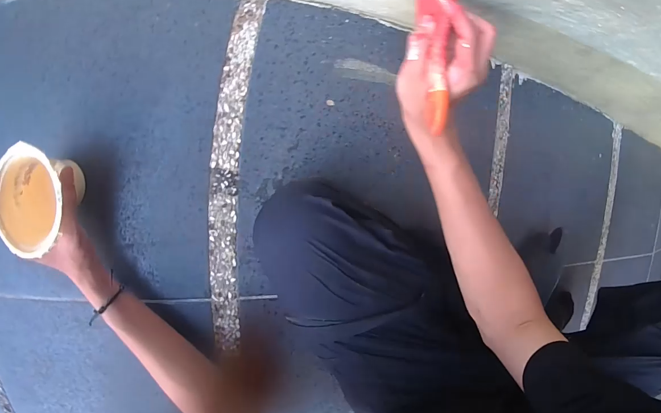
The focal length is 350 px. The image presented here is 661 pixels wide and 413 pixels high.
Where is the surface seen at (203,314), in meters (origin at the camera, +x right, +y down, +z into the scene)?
(-0.166, 0.131, 0.408)

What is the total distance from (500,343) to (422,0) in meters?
0.365

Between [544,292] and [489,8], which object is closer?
[489,8]

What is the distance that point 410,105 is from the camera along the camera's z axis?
318mm

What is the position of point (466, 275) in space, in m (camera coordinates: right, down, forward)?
(0.144, 0.075, 0.350)

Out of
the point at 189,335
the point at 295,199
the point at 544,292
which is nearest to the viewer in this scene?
the point at 295,199

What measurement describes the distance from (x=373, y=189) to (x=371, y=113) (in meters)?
0.101

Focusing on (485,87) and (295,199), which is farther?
(485,87)

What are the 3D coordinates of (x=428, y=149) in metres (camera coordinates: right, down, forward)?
(0.097, -0.058, 0.337)

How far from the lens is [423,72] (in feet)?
0.932

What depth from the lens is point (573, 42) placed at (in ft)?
1.173

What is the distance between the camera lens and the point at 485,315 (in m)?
0.336

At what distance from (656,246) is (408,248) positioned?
115.6cm

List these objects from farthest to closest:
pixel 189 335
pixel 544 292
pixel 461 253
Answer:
pixel 544 292, pixel 189 335, pixel 461 253

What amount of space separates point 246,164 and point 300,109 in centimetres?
9.1

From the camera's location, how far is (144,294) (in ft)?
1.227

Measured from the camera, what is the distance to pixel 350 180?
453 mm

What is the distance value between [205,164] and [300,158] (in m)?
0.116

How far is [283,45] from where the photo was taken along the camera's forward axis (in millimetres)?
391

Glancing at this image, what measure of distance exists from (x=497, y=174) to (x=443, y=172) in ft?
0.884

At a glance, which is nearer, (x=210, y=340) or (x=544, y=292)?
(x=210, y=340)

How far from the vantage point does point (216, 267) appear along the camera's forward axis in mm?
406

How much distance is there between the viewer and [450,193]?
0.338 meters
